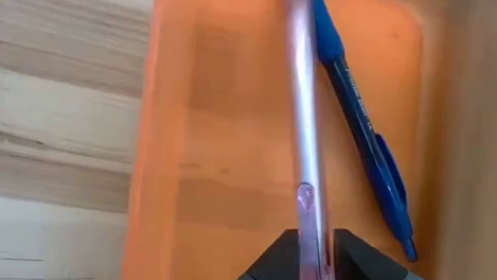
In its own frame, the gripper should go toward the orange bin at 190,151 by 5 centimeters left and 2 centimeters up.
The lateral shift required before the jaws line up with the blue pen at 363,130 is 2 centimeters right.
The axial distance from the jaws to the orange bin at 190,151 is 4 centimeters.
